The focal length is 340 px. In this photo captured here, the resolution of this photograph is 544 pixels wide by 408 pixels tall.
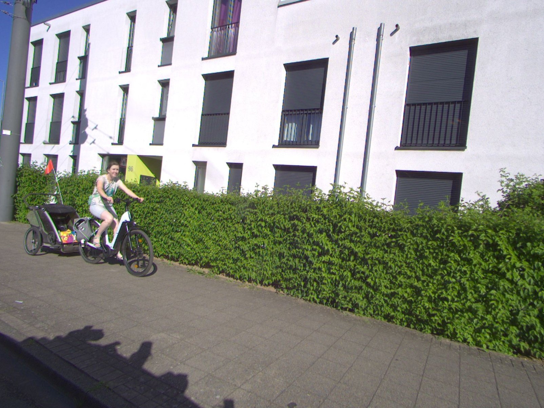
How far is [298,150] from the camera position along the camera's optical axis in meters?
9.38

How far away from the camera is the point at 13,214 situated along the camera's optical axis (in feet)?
33.8

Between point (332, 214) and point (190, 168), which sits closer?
point (332, 214)

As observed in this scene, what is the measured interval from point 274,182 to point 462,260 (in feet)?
21.4

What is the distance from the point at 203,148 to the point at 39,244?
5.97m

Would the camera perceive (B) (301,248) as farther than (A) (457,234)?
Yes

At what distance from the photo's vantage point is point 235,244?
19.5 feet

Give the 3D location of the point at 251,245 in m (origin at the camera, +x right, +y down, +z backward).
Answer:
(-0.35, 0.68, -5.75)

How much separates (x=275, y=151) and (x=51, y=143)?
1329cm

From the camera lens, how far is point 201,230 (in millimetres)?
6408

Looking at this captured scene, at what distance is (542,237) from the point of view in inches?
136

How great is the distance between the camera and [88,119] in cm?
1509

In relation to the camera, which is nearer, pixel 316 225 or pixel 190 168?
pixel 316 225

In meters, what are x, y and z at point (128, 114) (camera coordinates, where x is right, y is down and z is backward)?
(-5.67, -3.41, -13.58)

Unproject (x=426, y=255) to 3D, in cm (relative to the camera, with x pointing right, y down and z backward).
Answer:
(199, 63, -422)

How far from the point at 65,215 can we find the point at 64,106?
1176 centimetres

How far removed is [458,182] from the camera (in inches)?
290

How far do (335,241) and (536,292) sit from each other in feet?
7.98

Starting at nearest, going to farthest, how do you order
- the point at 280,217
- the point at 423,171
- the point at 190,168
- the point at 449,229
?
the point at 449,229 < the point at 280,217 < the point at 423,171 < the point at 190,168

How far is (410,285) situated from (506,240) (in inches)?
47.2

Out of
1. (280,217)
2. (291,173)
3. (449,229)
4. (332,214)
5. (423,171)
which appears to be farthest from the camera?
(291,173)

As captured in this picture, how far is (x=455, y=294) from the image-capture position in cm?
393

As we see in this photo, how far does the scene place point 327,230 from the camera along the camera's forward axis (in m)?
4.93
